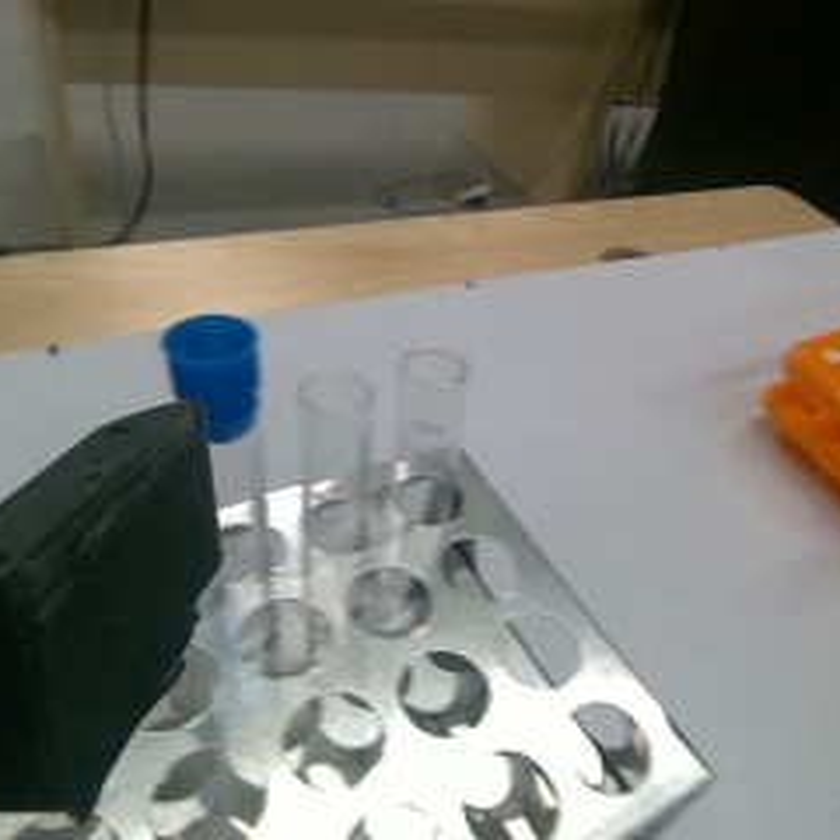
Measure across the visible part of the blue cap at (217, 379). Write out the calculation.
Real span ~ 1.4 cm
Endpoints: (173, 379), (257, 379)
Span in the image = 257 - 173 = 84 px
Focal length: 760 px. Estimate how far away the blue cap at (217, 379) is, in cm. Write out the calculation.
Depth = focal length * real span / span in the image = 760 * 1.4 / 84 = 12.7 cm
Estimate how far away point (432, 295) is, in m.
0.39
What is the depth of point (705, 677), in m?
0.26
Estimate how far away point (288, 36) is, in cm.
142.8
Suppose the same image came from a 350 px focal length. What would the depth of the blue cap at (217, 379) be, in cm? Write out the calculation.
Depth = focal length * real span / span in the image = 350 * 1.4 / 84 = 5.8 cm
